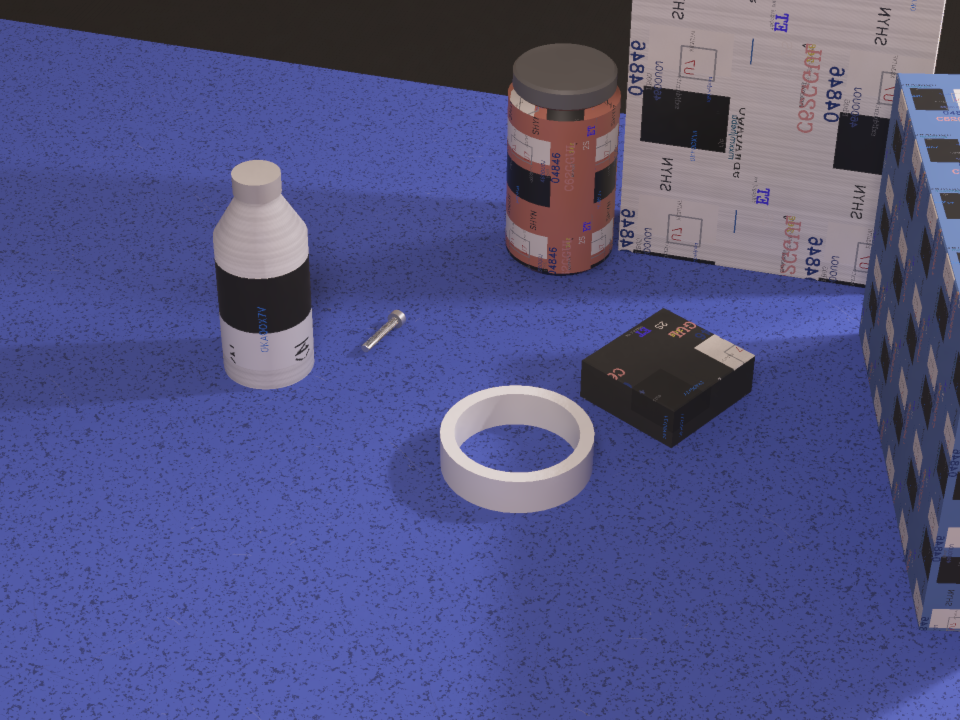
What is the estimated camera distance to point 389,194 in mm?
1470

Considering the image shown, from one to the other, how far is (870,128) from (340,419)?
0.392 metres

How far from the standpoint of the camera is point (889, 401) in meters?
1.215

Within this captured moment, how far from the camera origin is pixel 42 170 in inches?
58.83

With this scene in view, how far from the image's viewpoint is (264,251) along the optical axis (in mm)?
1222

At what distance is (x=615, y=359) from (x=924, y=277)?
0.220 metres

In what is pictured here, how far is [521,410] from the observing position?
124.7 centimetres

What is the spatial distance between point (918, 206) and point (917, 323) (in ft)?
0.219

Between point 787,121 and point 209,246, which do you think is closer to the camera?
point 787,121

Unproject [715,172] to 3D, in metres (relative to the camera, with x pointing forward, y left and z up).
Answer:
(1.354, -0.159, 0.127)

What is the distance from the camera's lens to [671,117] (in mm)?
1339

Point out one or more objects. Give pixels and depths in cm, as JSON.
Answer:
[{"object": "bottle", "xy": [263, 282], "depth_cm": 123.2}]

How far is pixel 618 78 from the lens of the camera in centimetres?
319.3

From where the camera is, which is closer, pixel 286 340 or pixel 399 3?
pixel 286 340

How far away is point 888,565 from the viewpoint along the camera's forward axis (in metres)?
1.152

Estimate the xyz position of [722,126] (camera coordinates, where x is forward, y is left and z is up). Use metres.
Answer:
(1.332, -0.161, 0.155)

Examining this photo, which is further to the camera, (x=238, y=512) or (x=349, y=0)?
(x=349, y=0)

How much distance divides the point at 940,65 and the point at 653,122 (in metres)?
2.016
